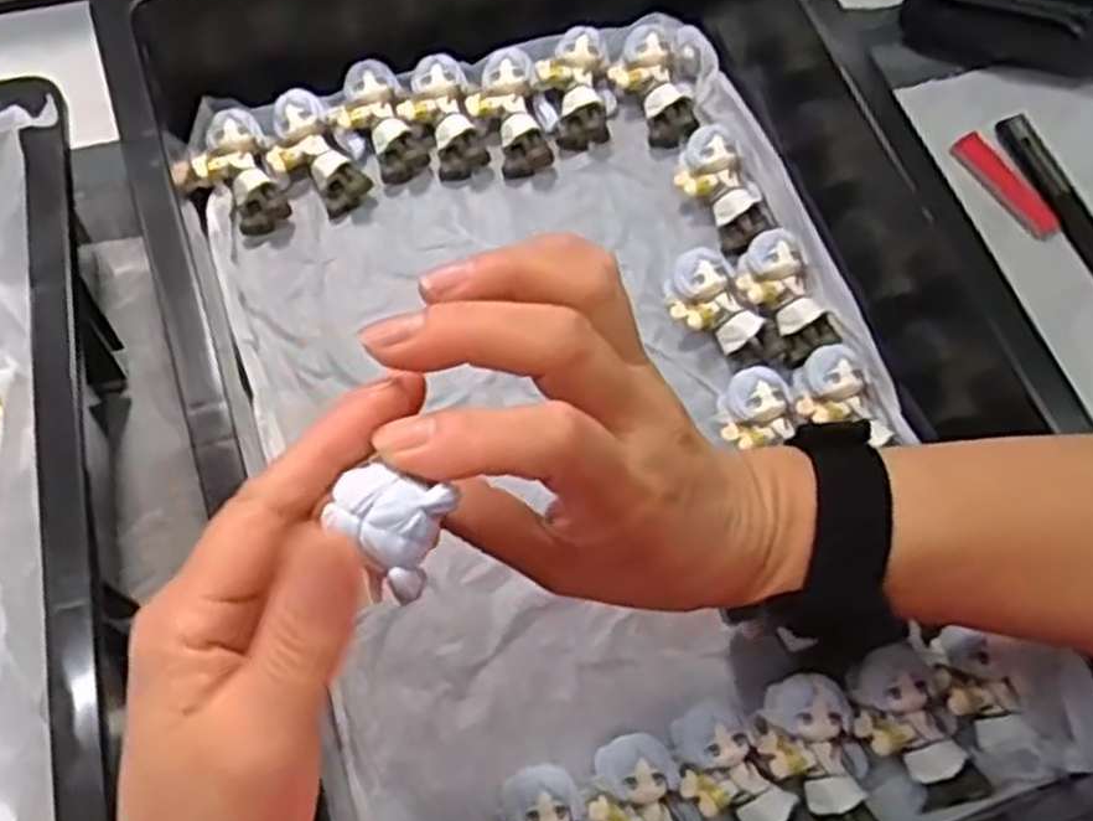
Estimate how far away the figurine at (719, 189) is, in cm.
47.6
